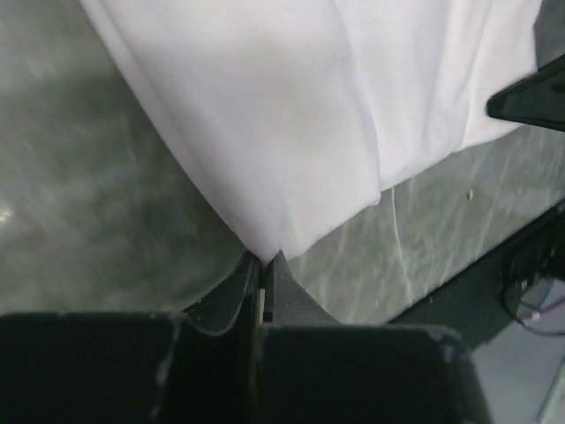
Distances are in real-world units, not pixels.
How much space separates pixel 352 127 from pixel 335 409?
163 mm

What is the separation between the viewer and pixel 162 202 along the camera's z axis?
0.480 feet

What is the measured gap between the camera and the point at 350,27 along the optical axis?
0.164m

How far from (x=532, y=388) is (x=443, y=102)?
0.616m

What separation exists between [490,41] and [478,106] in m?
0.041

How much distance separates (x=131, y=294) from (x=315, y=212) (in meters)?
0.095

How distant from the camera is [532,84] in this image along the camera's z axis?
0.710 feet

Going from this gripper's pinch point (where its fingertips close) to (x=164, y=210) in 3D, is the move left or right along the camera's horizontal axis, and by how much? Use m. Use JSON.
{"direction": "left", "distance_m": 0.044}

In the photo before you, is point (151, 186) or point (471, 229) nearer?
point (151, 186)

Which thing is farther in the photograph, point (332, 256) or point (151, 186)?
point (332, 256)

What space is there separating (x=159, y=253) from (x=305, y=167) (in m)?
0.078

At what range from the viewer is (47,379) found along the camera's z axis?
3.0 centimetres

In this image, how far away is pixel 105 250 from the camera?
139 millimetres

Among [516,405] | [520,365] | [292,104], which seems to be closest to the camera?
[292,104]

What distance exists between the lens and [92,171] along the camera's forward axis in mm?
128

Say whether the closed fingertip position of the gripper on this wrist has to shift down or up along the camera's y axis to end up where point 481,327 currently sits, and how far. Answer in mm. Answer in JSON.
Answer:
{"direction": "down", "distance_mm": 105}

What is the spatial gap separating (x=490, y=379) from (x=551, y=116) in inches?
14.88

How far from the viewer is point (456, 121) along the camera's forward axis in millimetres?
227

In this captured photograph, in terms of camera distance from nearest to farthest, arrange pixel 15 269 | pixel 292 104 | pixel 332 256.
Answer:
pixel 15 269 < pixel 292 104 < pixel 332 256

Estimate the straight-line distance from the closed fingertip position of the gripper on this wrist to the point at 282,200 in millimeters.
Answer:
29

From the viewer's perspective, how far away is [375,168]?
19.1 centimetres

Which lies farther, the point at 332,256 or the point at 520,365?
the point at 520,365

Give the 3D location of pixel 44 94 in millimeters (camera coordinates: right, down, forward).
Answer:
(-79, -40, 114)

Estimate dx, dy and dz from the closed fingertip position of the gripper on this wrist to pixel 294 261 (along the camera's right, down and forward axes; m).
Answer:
(0.013, 0.009, 0.048)

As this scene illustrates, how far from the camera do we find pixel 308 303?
8.7cm

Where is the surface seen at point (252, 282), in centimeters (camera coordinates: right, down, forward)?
(-0.9, 2.0, 10.2)

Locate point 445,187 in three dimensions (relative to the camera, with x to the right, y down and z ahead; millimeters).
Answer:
(125, -20, 262)
